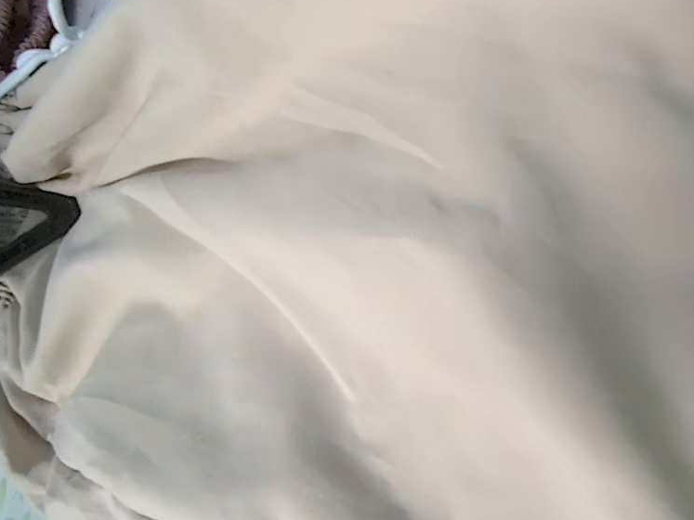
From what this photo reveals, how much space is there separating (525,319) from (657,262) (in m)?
0.037

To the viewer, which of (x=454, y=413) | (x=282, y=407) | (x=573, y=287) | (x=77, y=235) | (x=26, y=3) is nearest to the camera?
(x=573, y=287)

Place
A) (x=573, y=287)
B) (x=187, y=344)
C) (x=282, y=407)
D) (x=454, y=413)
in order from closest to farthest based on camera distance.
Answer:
(x=573, y=287)
(x=454, y=413)
(x=282, y=407)
(x=187, y=344)

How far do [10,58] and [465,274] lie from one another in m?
0.365

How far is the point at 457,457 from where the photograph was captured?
181mm

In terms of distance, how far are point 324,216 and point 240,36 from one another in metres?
0.075

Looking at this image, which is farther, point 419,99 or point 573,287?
point 419,99

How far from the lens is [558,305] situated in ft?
0.519

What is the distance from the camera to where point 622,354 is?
14.7cm

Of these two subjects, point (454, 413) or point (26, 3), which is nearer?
point (454, 413)

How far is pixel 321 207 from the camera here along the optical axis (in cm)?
22.4

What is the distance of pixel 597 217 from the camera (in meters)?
0.155

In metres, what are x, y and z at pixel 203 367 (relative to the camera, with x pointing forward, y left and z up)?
(0.271, 0.053, -0.041)

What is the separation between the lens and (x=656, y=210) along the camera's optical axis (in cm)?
14.5

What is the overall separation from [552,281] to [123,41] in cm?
20.3

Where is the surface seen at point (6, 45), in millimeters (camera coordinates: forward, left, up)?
(441, 188, 116)

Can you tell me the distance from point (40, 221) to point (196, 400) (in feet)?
0.406

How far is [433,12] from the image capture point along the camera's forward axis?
19.5 centimetres

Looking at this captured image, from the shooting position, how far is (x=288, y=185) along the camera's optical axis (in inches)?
9.50

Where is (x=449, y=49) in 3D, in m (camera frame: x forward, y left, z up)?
(0.192, -0.033, 0.059)

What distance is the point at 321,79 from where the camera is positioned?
0.234 metres

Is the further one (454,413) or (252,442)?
(252,442)

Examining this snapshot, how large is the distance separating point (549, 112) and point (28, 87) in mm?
268
